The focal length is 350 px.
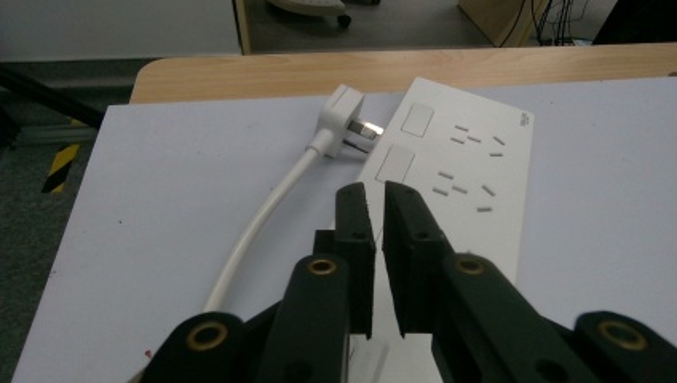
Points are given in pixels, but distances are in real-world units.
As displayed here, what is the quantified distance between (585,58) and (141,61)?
50.87 inches

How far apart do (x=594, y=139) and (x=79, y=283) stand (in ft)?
1.110

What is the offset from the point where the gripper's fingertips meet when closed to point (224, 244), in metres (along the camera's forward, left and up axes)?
(0.065, 0.069, -0.020)

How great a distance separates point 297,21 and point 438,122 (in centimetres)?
158.0

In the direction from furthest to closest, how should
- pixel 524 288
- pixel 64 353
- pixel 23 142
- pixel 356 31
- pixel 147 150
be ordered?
pixel 356 31 > pixel 23 142 > pixel 147 150 > pixel 524 288 > pixel 64 353

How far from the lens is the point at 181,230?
0.182 meters

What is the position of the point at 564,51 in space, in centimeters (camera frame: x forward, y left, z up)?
(38.1, -25.0, 15.5)

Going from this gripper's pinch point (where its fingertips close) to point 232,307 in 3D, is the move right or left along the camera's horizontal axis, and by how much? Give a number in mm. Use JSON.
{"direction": "left", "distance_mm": 59}

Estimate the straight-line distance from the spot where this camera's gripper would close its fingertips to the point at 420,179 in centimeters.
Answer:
8.0

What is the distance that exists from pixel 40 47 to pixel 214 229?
54.48 inches

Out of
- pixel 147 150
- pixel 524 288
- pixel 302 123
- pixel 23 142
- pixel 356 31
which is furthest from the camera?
pixel 356 31

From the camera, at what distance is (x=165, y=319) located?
153 millimetres

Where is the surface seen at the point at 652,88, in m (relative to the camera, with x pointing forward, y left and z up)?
(0.308, -0.280, 0.092)

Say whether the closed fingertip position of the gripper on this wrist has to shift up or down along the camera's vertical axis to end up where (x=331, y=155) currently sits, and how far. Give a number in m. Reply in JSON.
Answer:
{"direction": "up", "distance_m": 0.030}

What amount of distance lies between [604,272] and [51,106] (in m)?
1.308

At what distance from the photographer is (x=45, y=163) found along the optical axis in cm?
103.2

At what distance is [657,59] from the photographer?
0.386 meters

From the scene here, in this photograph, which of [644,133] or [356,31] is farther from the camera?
[356,31]

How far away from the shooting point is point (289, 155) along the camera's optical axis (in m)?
0.222

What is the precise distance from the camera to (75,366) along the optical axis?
5.49 inches

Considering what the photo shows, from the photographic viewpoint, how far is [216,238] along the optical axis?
0.181m

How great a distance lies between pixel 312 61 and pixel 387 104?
10.9cm

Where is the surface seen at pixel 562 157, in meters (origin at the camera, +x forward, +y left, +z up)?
(0.243, -0.158, 0.024)

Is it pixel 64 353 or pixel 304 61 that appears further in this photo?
pixel 304 61

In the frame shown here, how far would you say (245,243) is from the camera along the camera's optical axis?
6.23 inches

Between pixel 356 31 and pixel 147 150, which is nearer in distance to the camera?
pixel 147 150

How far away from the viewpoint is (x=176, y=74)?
30.2cm
